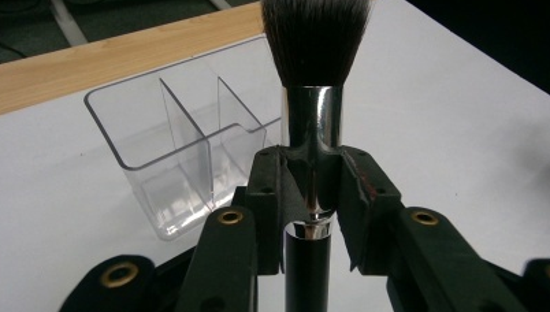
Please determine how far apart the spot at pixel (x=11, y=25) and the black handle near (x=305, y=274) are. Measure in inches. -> 71.1 in
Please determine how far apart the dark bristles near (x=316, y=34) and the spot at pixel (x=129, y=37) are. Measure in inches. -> 15.1 in
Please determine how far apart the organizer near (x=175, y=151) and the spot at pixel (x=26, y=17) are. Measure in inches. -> 68.9 in
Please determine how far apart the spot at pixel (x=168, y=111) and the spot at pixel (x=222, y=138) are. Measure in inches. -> 2.2 in
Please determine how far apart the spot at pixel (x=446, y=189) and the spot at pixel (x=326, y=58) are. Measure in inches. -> 10.7 in
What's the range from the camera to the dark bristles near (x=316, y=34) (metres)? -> 0.075 m
